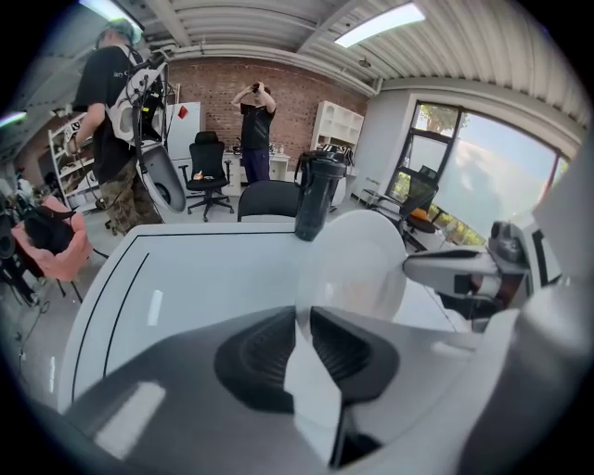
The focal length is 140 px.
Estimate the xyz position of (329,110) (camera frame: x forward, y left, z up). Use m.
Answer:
(2.095, -0.545, 2.425)

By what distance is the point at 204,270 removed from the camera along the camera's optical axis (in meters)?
0.220

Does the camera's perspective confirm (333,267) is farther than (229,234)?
No

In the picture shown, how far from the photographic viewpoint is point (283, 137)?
95.08 inches

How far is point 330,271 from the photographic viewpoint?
118 millimetres

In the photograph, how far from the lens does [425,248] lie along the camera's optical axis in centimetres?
189.4

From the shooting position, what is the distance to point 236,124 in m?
1.969

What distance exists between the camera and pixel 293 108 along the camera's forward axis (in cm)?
209.9

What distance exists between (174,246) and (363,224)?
1.165 ft

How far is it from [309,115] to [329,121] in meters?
0.436

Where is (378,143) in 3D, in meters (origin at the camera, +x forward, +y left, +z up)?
(2.377, -1.604, 1.976)

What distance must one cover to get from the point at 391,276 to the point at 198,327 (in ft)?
0.835

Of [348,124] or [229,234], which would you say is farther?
[348,124]

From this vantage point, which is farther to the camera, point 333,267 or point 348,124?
point 348,124

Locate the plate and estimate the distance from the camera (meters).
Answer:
(357, 269), 0.129 meters

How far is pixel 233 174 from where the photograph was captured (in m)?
2.100

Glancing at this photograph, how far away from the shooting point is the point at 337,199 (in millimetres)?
2077

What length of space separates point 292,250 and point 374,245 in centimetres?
19.9
